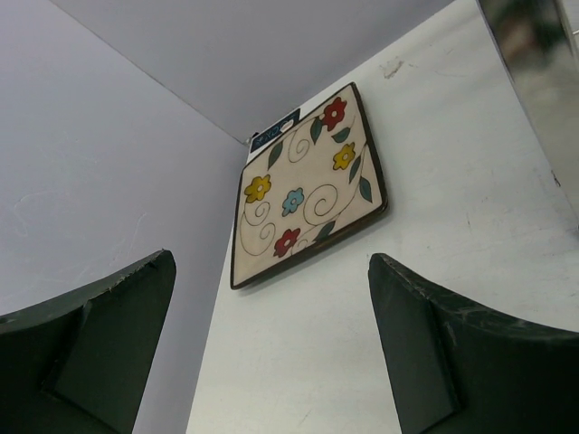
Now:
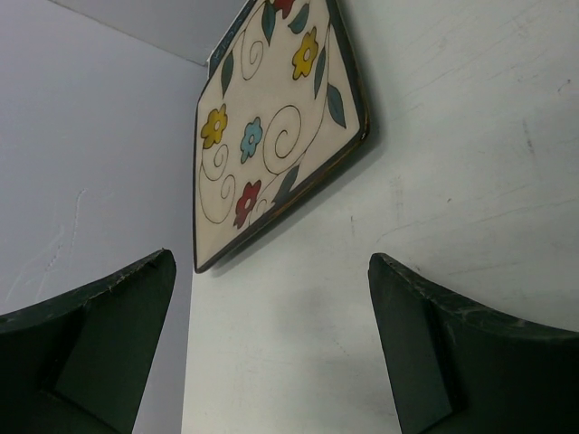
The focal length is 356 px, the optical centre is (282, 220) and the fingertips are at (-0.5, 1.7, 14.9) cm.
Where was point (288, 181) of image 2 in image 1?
[326, 229]
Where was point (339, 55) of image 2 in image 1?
[371, 162]
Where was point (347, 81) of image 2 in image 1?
[375, 177]
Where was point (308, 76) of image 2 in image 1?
[345, 169]
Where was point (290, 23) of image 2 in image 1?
[333, 135]
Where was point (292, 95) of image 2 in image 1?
[331, 178]
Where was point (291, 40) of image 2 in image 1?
[333, 145]
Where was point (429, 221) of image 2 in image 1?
[416, 257]
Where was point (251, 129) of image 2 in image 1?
[294, 195]
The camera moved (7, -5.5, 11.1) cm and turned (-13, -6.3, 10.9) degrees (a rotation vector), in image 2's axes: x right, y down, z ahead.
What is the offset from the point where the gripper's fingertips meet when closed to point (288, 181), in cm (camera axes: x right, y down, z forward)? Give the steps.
In image 1: (326, 229)
Lens distortion: small
Corrected for the turn = (326, 229) rotated by (13, 6.3, -10.9) degrees = (361, 134)
Disparity in x = 361 - 288 = 73 px
Pixels from centre = 361 - 282 = 79 px
Depth = (focal length * move right - pixels from centre * move ahead) / disparity = (356 * 7 - 79 * 11.1) / 73 = (2492 - 876.9) / 73 = 1615.1 / 73 = 22.1 cm
Right of the camera = (x - centre x) * depth / focal length = (288 - 282) * 22.1 / 356 = 0.4 cm
Down from the camera = (y - centre y) * depth / focal length = (181 - 220) * 22.1 / 356 = -2.4 cm
Offset = (right, down, depth) - fingertips = (0.4, -2.4, 22.1) - (-0.5, 1.7, 14.9) = (0.9, -4.1, 7.2) cm
If I closed now, would that point be between the fingertips? no
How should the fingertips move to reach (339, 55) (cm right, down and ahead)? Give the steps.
In image 1: (371, 162)
Lens distortion: small
Corrected for the turn = (371, 162) rotated by (13, 6.3, -10.9) degrees = (400, 49)
Disparity in x = 400 - 339 = 61 px
Pixels from centre = 400 - 282 = 118 px
Depth = (focal length * move right - pixels from centre * move ahead) / disparity = (356 * 7 - 118 * 11.1) / 61 = (2492 - 1309.8) / 61 = 1182.2 / 61 = 19.4 cm
Right of the camera = (x - centre x) * depth / focal length = (339 - 282) * 19.4 / 356 = 3.1 cm
Down from the camera = (y - centre y) * depth / focal length = (55 - 220) * 19.4 / 356 = -9.0 cm
Offset = (right, down, depth) - fingertips = (3.1, -9.0, 19.4) - (-0.5, 1.7, 14.9) = (3.6, -10.7, 4.5) cm
If I closed now, would that point be between the fingertips? no
